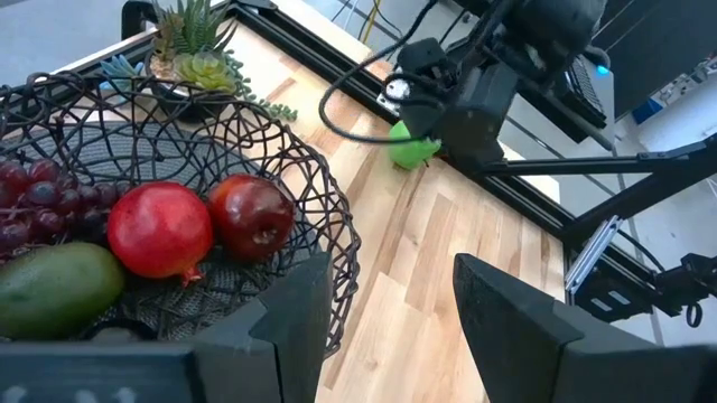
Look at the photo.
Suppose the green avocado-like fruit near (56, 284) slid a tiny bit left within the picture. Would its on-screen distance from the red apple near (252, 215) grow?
Yes.
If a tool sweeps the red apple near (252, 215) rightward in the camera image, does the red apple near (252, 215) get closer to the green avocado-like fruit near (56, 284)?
No.
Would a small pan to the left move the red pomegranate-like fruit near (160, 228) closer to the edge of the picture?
No.
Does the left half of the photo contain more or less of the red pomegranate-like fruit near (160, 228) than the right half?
More.
